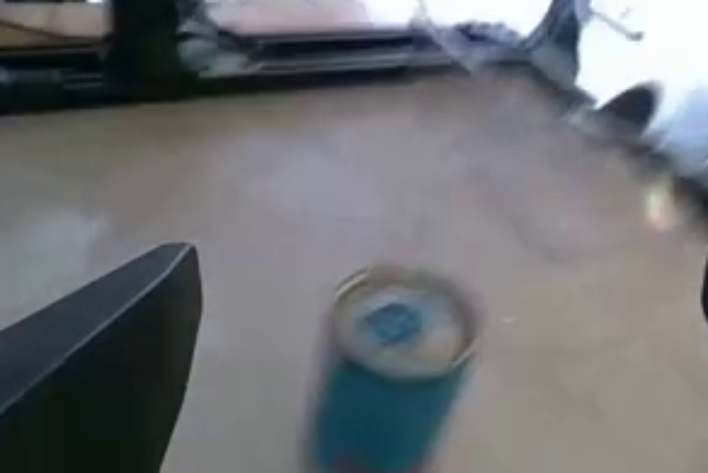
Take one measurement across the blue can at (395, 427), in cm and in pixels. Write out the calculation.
Actual size ≈ 4.4 cm
Edge pixels: (314, 410), (440, 437)
Apparent size = √((440 − 314)² + (437 − 410)²) = 129 px
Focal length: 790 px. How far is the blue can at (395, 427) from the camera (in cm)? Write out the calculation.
Distance = focal length × actual size / apparent size = 790 × 4.4 / 129 = 26.9 cm
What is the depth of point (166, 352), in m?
0.09
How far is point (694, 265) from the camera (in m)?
0.56
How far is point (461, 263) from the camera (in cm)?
51.2
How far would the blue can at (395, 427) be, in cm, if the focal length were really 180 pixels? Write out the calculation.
Distance = focal length × actual size / apparent size = 180 × 4.4 / 129 = 6.1 cm
